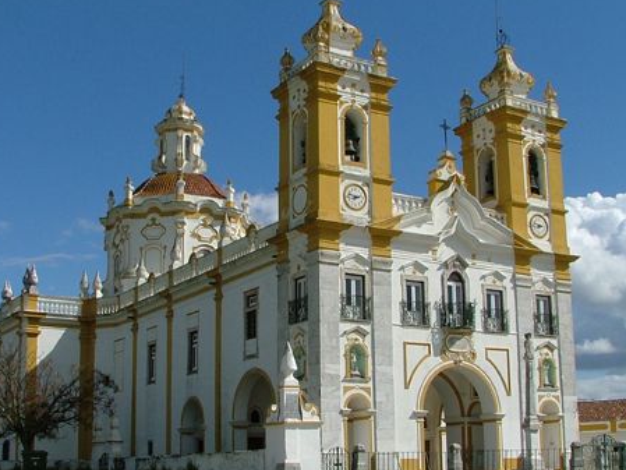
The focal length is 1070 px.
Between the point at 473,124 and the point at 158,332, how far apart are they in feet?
49.9

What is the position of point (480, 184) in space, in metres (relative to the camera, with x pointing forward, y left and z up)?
(38.77, -6.09, 1.83)

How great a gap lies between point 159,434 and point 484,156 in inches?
659

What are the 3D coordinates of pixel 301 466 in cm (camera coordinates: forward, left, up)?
(2722, 28, -591)

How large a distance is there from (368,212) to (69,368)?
20.2 metres

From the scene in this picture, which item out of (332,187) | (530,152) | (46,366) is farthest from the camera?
(46,366)

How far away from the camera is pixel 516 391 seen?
3491 cm

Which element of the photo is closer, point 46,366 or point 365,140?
point 365,140

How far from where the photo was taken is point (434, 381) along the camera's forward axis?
3716 cm

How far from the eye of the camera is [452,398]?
1442 inches

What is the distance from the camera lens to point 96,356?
48.0 m

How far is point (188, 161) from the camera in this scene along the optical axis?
53873 mm

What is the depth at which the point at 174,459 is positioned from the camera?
3347 cm

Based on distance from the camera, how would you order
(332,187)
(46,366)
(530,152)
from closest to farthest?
(332,187)
(530,152)
(46,366)

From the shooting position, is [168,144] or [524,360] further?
[168,144]

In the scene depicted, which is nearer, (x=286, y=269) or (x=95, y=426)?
(x=286, y=269)

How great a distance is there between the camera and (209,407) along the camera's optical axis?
126 ft

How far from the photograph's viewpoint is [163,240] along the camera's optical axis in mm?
50455

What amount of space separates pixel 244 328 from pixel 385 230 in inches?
253

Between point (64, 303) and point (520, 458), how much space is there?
2337 cm

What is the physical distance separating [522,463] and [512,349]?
146 inches

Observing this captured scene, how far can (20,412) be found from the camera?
1658 inches

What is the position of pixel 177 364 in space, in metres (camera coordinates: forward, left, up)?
(41.34, 5.23, -5.01)
